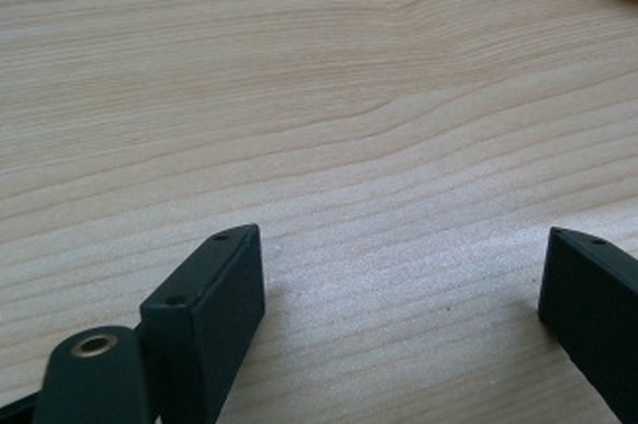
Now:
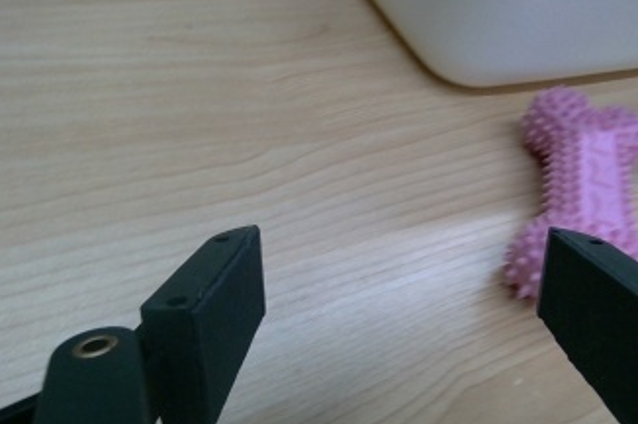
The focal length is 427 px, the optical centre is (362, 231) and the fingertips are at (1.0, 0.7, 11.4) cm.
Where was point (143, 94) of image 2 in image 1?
[243, 30]
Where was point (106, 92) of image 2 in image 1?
[201, 30]
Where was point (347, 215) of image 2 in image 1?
[506, 188]
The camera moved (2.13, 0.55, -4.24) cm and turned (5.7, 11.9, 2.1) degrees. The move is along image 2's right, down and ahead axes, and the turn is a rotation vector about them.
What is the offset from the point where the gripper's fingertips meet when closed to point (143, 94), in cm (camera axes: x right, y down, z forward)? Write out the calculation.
Match in image 1: (243, 30)
Lens distortion: small
With the camera's turn undone = (243, 30) rotated by (-5.7, -11.9, -2.1) degrees = (140, 72)
Shift in y = 72 - 94 = -22 px
Pixels from centre = 72 - 231 = -159 px
Depth = (focal length · move down - pixels from centre · move ahead) / shift = (427 · 0.55 - (-159) · (-4.24)) / (-22) = (234.85 - 674.16) / (-22) = -439.31 / (-22) = 20.0 cm
Right of the camera = (x - centre x) · depth / focal length = (143 - 362) · 20.0 / 427 = -10.3 cm
Down from the camera = (y - centre y) · depth / focal length = (94 - 231) · 20.0 / 427 = -6.4 cm
Offset = (right, down, depth) - fingertips = (-10.3, -6.4, 20.0) - (1.0, 0.7, 11.4) = (-11.3, -7.1, 8.6) cm
Between the fingers? no
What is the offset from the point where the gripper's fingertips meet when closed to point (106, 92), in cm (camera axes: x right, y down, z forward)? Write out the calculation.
Match in image 1: (201, 30)
Lens distortion: small
With the camera's turn undone = (201, 30) rotated by (-5.7, -11.9, -2.1) degrees = (92, 69)
Shift in y = 69 - 92 = -23 px
Pixels from centre = 69 - 231 = -162 px
Depth = (focal length · move down - pixels from centre · move ahead) / shift = (427 · 0.55 - (-162) · (-4.24)) / (-23) = (234.85 - 686.88) / (-23) = -452.03 / (-23) = 19.7 cm
Right of the camera = (x - centre x) · depth / focal length = (106 - 362) · 19.7 / 427 = -11.8 cm
Down from the camera = (y - centre y) · depth / focal length = (92 - 231) · 19.7 / 427 = -6.4 cm
Offset = (right, down, depth) - fingertips = (-11.8, -6.4, 19.7) - (1.0, 0.7, 11.4) = (-12.8, -7.1, 8.3) cm
Between the fingers? no
